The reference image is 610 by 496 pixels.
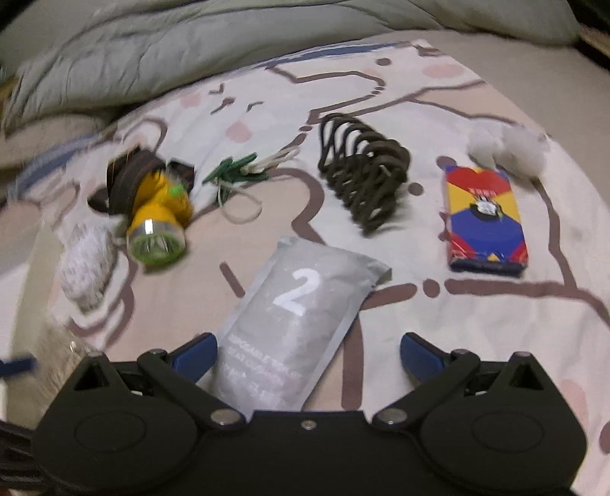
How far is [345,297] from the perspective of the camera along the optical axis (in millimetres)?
170

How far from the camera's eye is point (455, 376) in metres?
0.071

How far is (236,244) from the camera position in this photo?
21.7cm

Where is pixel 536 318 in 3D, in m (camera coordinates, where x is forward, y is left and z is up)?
(0.146, -0.152, -0.035)

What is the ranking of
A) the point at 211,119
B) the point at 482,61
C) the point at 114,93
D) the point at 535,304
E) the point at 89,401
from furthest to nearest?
1. the point at 114,93
2. the point at 482,61
3. the point at 211,119
4. the point at 535,304
5. the point at 89,401

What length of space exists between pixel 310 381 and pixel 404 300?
76 mm

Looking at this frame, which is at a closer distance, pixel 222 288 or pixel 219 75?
pixel 222 288

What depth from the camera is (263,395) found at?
14.2 centimetres

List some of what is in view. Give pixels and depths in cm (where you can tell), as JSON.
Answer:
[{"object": "red-blue-yellow box", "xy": [486, 225], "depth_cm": 17.4}, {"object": "dark strap", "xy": [131, 182], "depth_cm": 19.0}, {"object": "dark coiled wire rack", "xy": [362, 171]}]

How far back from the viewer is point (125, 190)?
191 mm

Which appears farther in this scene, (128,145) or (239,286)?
(128,145)

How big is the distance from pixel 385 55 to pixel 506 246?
0.381 meters

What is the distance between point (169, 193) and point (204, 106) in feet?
0.677

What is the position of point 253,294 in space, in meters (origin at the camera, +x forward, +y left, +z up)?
(0.182, 0.037, -0.019)

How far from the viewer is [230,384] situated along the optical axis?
148mm

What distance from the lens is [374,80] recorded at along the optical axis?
1.077 ft

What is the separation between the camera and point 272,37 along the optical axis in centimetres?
44.4

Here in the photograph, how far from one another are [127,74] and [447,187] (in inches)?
25.69
